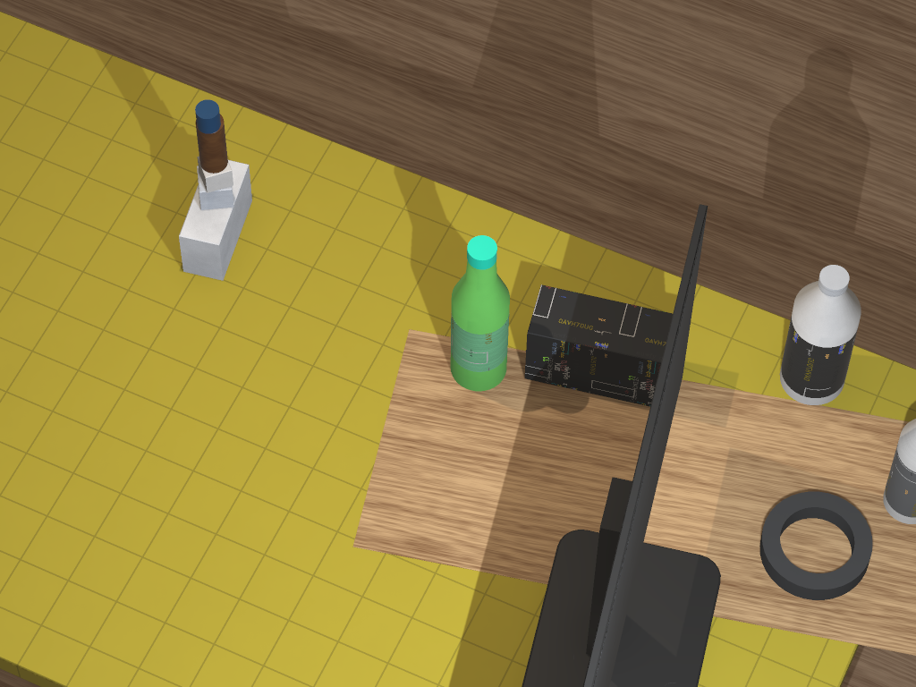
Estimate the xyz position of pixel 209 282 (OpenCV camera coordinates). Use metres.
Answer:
(-0.269, -0.066, 3.132)

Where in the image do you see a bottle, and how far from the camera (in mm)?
[820,338], 2945 mm

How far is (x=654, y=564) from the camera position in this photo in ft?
9.670

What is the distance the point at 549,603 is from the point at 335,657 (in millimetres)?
223

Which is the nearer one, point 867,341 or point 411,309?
point 411,309

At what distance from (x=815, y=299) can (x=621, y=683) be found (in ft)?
1.428

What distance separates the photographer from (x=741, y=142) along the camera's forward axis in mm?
4134

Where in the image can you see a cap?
[207,116]

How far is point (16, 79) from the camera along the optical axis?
3.271m

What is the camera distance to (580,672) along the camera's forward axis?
113.54 inches

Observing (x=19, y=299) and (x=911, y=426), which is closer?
(x=911, y=426)

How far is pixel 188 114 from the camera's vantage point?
3.247 m

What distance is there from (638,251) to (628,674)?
1.243m

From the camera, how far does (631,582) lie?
2.749 m

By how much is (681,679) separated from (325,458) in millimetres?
442

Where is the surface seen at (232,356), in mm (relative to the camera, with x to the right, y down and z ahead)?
(-241, 14, 3083)

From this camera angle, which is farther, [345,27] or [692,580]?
[345,27]

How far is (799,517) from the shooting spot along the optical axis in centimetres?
298.0

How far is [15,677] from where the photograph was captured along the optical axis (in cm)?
368.9
